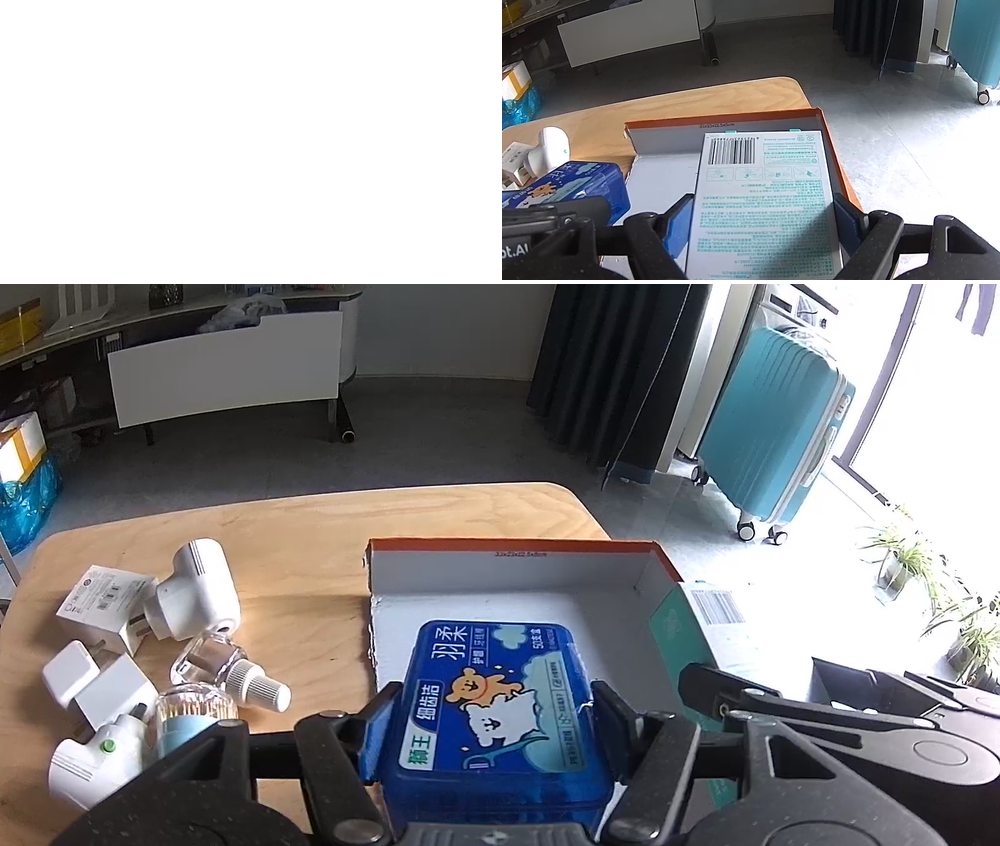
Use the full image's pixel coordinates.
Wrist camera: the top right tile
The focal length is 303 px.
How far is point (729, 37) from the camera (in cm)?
154.0
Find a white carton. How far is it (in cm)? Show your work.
Pixel: (763, 199)
Opposite edges: (694, 206), (833, 206)
Size in pixels = 833 - 694 = 139 px
Actual size ≈ 5.8 cm
Distance = focal length · actual size / size in pixels = 303 · 5.8 / 139 = 12.6 cm
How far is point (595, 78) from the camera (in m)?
1.344
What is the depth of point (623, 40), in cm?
108.3
